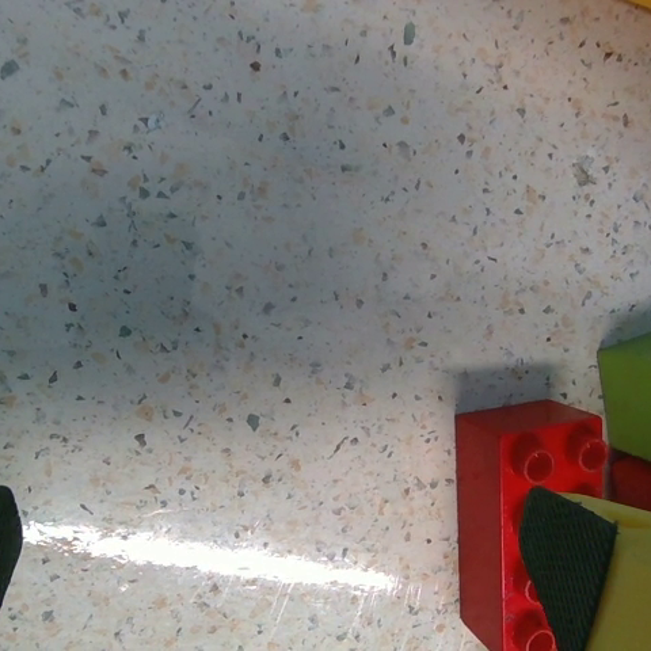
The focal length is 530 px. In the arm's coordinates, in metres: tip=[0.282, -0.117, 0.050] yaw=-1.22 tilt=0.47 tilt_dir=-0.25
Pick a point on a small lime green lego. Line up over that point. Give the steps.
Small lime green lego: at (647, 372)
Where the gripper would land: (226, 447)
Offset right in the image ≈ 0.114 m
Offset up in the image ≈ 0.017 m
Image right, in the arm's axes = (cos(yaw), sin(yaw)) = (cos(-1.22), sin(-1.22)) = (0.344, -0.939)
Image up, in the arm's axes = (-sin(yaw), cos(yaw)) = (0.939, 0.344)
Move = offset right * image right + offset up * image up = 0.114 * (0.344, -0.939) + 0.017 * (0.939, 0.344) = (0.055, -0.101) m
Target = tip + move = (0.282, -0.117) + (0.055, -0.101) = (0.337, -0.218) m
Distance to move = sqrt(0.055^2 + (-0.101)^2) = 0.115 m
Lined up to begin with (within 0.02 m)? 0.115 >= 0.02, so no
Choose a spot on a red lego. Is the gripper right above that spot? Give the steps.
Red lego: at (514, 448)
Where the gripper would land: (226, 447)
Offset right in the image ≈ 0.069 m
Offset up in the image ≈ 0.000 m
Image right, in the arm's axes = (cos(yaw), sin(yaw)) = (cos(-1.22), sin(-1.22)) = (0.344, -0.939)
Image up, in the arm's axes = (-sin(yaw), cos(yaw)) = (0.939, 0.344)
Move = offset right * image right + offset up * image up = 0.069 * (0.344, -0.939) + 0.000 * (0.939, 0.344) = (0.024, -0.065) m
Target = tip + move = (0.282, -0.117) + (0.024, -0.065) = (0.306, -0.182) m
Distance to move = sqrt(0.024^2 + (-0.065)^2) = 0.069 m
Lined up (within 0.02 m)? 0.069 >= 0.02, so no
